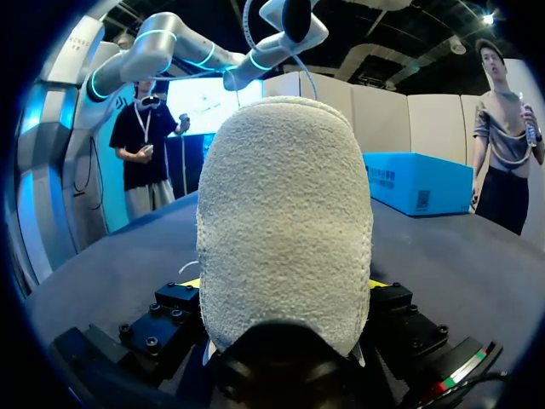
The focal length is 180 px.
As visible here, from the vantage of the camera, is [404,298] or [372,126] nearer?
[404,298]

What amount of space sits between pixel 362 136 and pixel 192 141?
6.250 ft

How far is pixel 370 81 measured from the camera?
3.78 meters

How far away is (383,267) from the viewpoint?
0.17 m

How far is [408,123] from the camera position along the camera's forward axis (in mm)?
1695

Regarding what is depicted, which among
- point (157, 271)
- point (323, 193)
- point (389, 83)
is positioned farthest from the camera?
point (389, 83)

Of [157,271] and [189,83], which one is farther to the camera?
[189,83]

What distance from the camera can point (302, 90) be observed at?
5.054 feet

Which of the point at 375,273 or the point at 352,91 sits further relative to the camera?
the point at 352,91

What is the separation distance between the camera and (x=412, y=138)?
1.73 meters

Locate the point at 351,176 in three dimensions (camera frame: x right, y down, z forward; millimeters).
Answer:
(25, -12, 62)

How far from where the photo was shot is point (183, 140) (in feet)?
4.93

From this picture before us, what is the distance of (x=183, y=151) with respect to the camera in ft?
5.07

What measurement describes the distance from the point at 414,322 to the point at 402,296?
0.02m

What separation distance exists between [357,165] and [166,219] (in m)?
0.40

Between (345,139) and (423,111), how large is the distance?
8.108 feet

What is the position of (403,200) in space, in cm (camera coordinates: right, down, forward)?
(27.9, -2.1, 35.4)

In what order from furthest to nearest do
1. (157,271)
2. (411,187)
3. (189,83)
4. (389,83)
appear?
1. (389,83)
2. (189,83)
3. (411,187)
4. (157,271)

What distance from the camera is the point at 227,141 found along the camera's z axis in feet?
0.20

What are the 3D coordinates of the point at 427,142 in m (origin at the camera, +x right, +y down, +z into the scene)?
(1.712, -0.800, 1.516)

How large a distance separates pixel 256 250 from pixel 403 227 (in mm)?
320

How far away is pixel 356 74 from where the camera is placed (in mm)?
3810

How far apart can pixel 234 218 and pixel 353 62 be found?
5553mm
